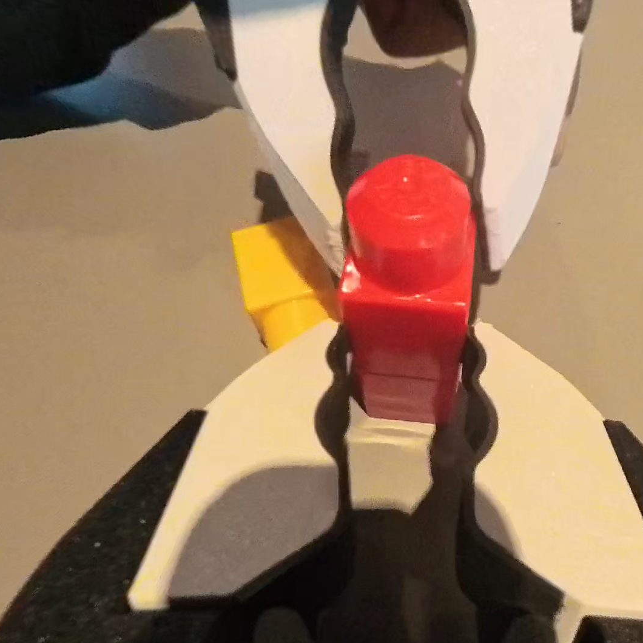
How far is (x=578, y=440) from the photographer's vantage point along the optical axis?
0.077 m

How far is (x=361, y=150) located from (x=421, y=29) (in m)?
0.100

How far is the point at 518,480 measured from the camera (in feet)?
0.234

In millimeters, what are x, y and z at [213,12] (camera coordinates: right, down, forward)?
(-22, -70, 125)

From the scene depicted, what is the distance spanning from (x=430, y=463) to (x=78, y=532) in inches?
4.62

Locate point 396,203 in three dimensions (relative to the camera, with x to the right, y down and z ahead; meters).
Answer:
(0.017, -0.024, 0.103)

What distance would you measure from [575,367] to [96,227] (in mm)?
227

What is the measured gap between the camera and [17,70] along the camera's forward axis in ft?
0.913

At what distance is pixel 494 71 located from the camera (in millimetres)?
110

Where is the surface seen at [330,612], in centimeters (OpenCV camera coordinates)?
(0.4, 9.0, 14.5)

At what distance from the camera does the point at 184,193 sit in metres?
0.263

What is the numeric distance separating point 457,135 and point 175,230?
0.148m

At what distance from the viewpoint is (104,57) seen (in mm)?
284

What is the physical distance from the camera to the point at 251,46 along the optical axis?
0.408 ft

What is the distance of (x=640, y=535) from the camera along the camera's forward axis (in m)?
0.060

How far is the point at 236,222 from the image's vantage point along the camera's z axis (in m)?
0.246
